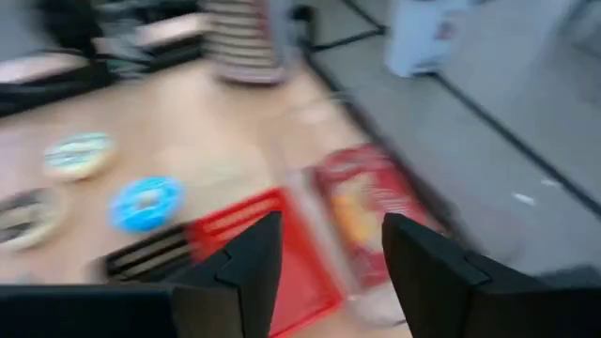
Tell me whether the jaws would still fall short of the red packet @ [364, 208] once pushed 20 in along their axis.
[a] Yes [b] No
b
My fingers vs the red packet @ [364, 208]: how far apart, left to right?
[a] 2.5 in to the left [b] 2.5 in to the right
b
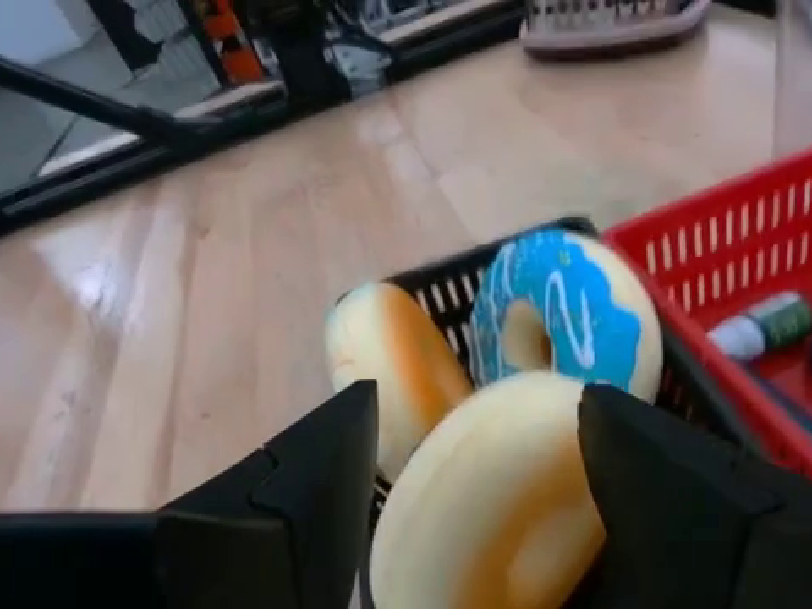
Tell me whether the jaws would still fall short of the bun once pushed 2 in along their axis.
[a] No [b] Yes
b
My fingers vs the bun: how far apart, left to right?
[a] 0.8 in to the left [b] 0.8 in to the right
a
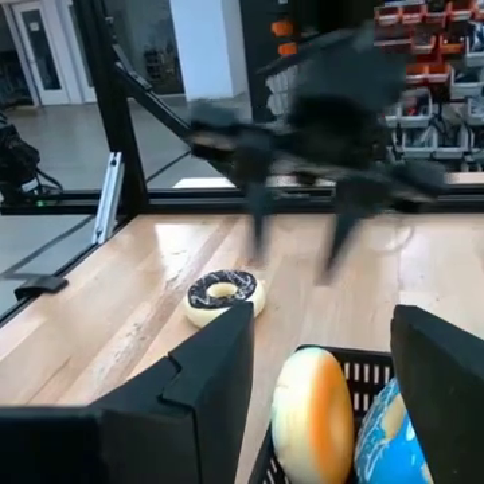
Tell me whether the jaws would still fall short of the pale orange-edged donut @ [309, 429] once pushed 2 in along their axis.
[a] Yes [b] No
a
